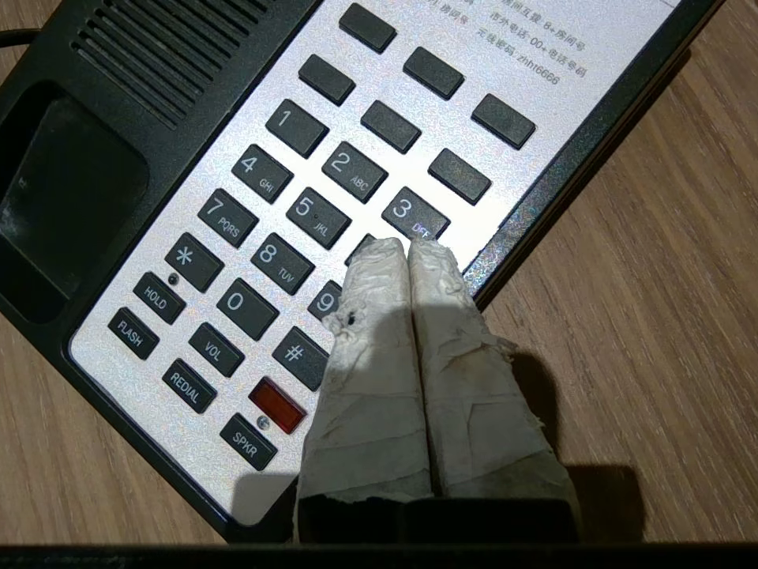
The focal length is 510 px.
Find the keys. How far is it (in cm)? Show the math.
Position in the image: (320, 216)
Endpoints: (296, 200), (339, 235)
Apparent span = √((339 - 296)² + (235 - 200)²) = 55 px
Real span ≈ 1.5 cm
Depth = focal length · real span / apparent span = 510 · 1.5 / 55 = 13.9 cm
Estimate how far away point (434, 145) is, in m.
0.127
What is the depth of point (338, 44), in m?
0.134
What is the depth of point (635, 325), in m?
0.160
